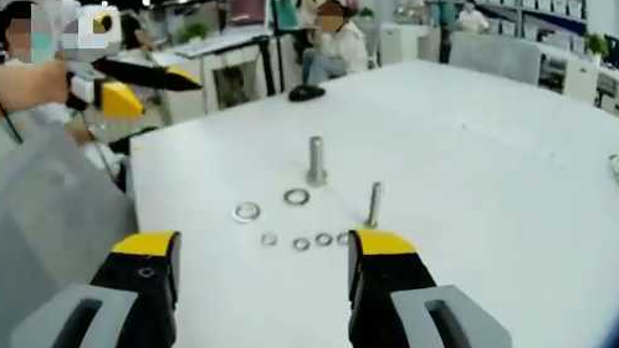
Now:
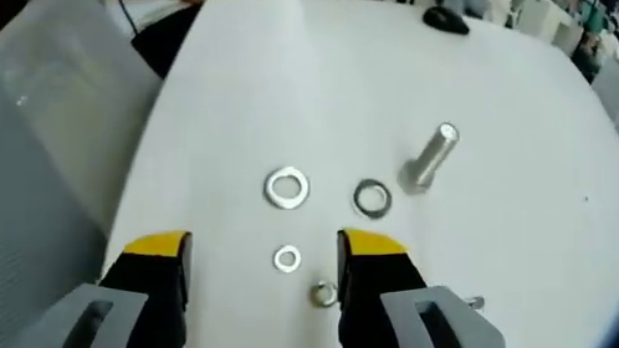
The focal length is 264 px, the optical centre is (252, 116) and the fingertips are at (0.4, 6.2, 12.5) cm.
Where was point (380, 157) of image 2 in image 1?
[291, 178]
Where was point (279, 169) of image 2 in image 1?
[235, 206]
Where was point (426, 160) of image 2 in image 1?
[315, 165]
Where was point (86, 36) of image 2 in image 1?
[73, 163]
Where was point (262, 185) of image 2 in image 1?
[230, 216]
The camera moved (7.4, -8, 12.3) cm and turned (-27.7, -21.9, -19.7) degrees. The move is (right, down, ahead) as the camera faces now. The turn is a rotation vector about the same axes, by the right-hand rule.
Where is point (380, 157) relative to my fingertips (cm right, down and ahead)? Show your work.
Match in image 1: (291, 178)
Lens distortion: noticeable, but triangulation still works here
Corrected for the turn = (291, 178) rotated by (27.7, 21.9, 19.7) degrees = (401, 79)
Shift in y = 79 - 157 = -78 px
Pixels from centre = 79 - 116 = -37 px
Depth = (focal length × move down - pixels from centre × move ahead) / shift = (264 × (-8) - (-37) × 12.3) / (-78) = (-2112 - (-455.1)) / (-78) = -1656.9 / (-78) = 21.2 cm
Right of the camera ≈ 11.3 cm
Down from the camera ≈ 3.6 cm
From the fingertips = (right, down, depth) - fingertips = (11.3, 3.6, 21.2) - (0.4, 6.2, 12.5) = (10.9, -2.6, 8.7) cm
If I closed now, would that point be between the fingertips? no
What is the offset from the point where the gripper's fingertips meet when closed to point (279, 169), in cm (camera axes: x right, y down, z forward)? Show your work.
Match in image 1: (235, 206)
Lens distortion: small
Corrected for the turn = (235, 206) rotated by (27.7, 21.9, 19.7) degrees = (330, 84)
Shift in y = 84 - 169 = -85 px
Pixels from centre = 84 - 116 = -32 px
Depth = (focal length × move down - pixels from centre × move ahead) / shift = (264 × (-8) - (-32) × 12.3) / (-85) = (-2112 - (-393.6)) / (-85) = -1718.4 / (-85) = 20.2 cm
Right of the camera = (x - centre x) × depth / focal length = (279 - 252) × 20.2 / 264 = 2.1 cm
Down from the camera = (y - centre y) × depth / focal length = (169 - 116) × 20.2 / 264 = 4.1 cm
From the fingertips = (right, down, depth) - fingertips = (2.1, 4.1, 20.2) - (0.4, 6.2, 12.5) = (1.7, -2.1, 7.7) cm
If I closed now, would that point be between the fingertips? no
